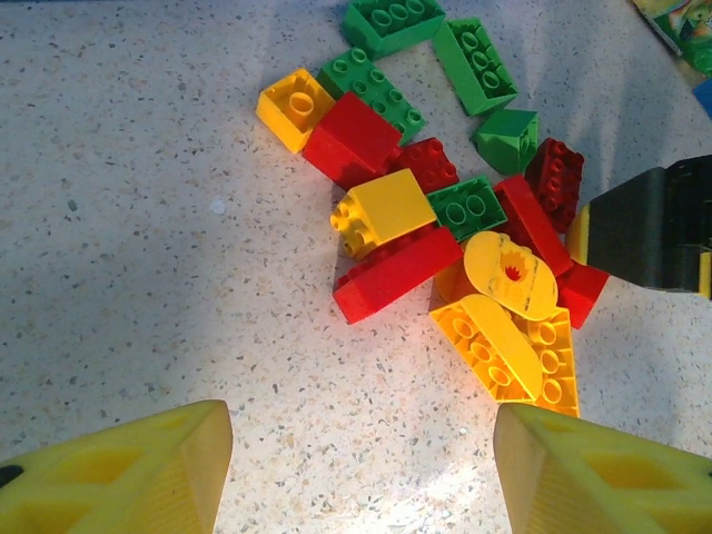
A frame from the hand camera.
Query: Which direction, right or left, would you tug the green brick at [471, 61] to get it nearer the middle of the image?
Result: Left.
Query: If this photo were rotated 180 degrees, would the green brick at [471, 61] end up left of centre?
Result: Yes.
